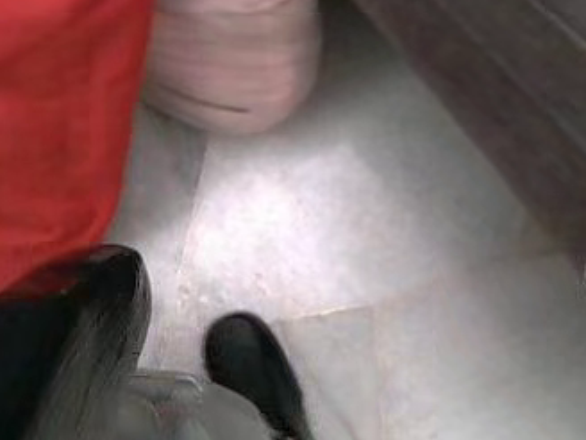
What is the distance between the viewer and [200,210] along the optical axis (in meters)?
0.65

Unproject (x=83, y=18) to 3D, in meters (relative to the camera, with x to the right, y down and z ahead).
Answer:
(-0.102, -0.097, 0.350)

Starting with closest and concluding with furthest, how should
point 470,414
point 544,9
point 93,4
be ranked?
point 544,9 < point 93,4 < point 470,414

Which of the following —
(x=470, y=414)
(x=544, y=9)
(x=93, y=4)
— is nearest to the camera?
(x=544, y=9)

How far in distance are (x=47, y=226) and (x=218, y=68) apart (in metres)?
0.17

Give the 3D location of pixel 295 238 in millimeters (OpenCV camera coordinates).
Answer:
(2, 16, 639)

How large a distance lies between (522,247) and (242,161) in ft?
0.84

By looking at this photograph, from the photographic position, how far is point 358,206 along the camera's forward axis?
634mm

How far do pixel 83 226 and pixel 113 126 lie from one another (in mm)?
117

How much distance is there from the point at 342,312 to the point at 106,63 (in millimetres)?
327

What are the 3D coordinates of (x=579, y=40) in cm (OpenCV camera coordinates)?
(10.3, -6.5, 25.4)

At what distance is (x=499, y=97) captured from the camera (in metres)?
0.32

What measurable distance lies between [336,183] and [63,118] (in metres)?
0.28

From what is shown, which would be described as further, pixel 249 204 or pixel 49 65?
pixel 249 204

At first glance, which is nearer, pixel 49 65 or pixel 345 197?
pixel 49 65

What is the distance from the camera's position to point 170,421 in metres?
0.29

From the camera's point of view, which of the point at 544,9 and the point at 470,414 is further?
the point at 470,414

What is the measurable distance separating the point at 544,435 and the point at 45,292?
1.977ft

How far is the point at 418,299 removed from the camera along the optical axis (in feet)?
2.04

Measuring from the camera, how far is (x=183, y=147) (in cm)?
65.6

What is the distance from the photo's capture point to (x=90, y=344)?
0.08 m

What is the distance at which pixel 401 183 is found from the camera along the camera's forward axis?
0.63 m

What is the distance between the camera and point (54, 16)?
34.5 cm
